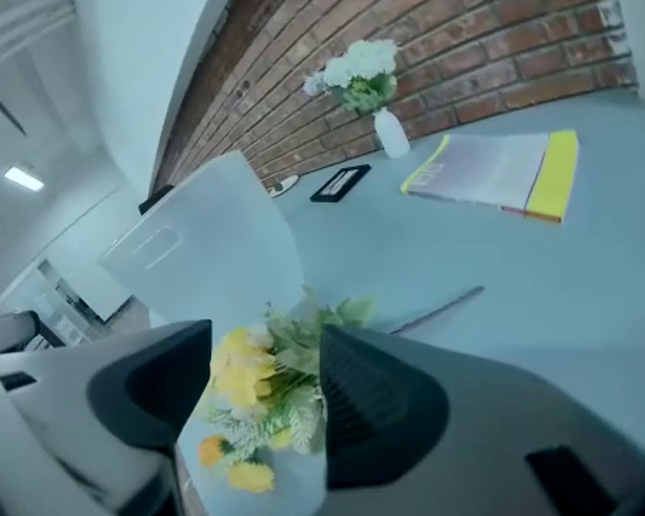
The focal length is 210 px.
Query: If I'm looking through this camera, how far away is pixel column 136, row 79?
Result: I'd estimate 61.8 cm.
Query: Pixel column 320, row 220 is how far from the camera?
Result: That's 48.0 cm.
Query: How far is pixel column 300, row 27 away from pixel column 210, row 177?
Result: Looks like 57.4 cm.
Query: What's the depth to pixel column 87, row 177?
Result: The depth is 212.5 cm.
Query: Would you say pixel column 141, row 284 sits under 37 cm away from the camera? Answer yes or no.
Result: yes
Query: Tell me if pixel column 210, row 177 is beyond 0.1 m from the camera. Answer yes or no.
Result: yes
